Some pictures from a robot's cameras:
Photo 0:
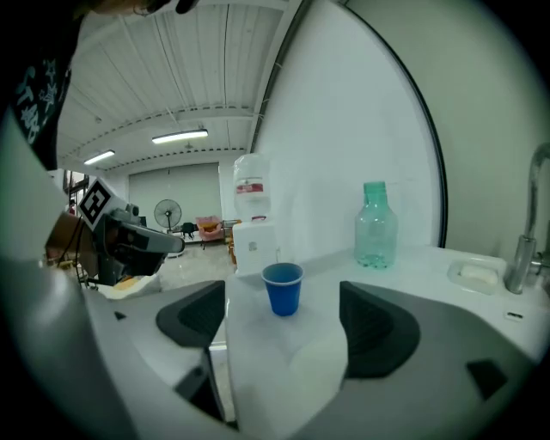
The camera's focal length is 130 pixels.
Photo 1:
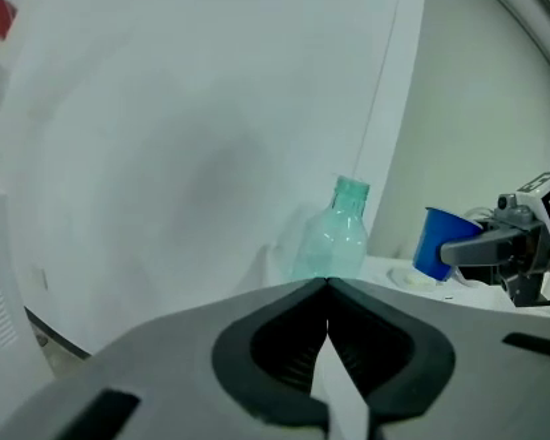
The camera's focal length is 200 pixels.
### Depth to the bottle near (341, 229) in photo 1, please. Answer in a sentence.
The depth is 341 millimeters.

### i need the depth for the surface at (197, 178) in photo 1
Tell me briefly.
Approximately 473 millimeters.

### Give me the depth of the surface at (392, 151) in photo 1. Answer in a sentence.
I'd estimate 435 millimeters.

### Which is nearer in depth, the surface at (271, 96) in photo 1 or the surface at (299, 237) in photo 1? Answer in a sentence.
That's the surface at (271, 96) in photo 1.

